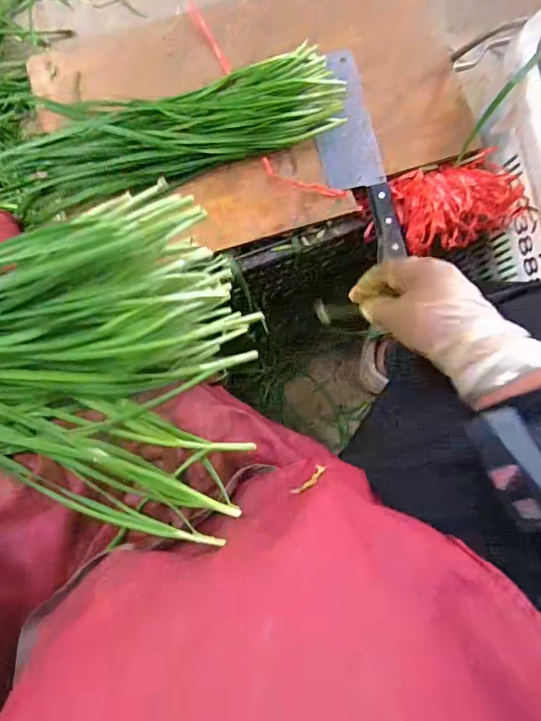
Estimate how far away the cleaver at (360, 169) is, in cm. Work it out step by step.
Endpoints: (328, 53), (384, 261)
Actual span: about 25.7 cm
Span in the image = sqrt((384 - 328)^2 + (261 - 53)^2) = 215 px
Focal length: about 460 px
Depth = focal length * actual span / span in the image = 460 * 25.7 / 215 = 55.0 cm
